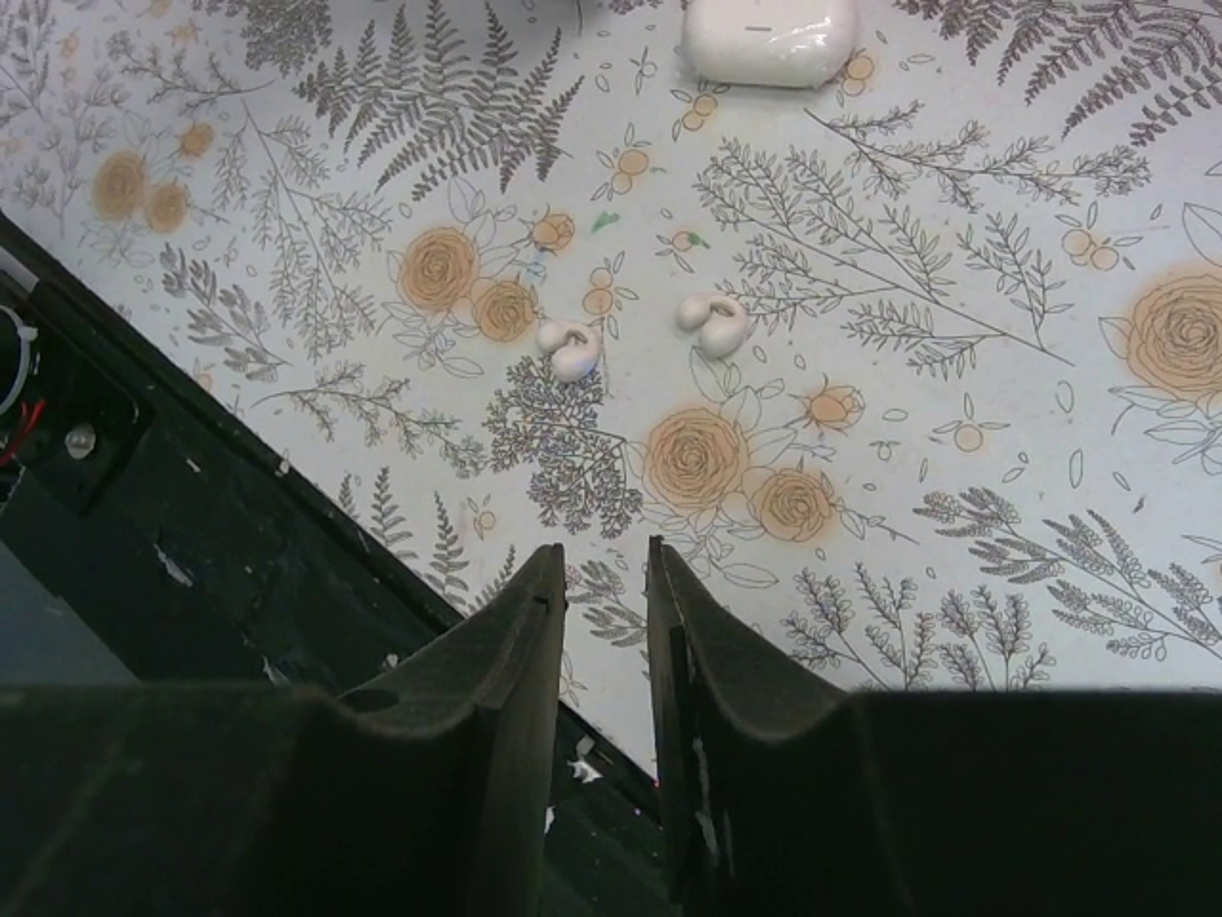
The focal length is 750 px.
A string stretched from the whitish earbud at (718, 316) to the white charging case at (760, 42) would measure 0.102 meters.
A gripper closing on the whitish earbud at (718, 316) needs an opening of about 0.026 meters.
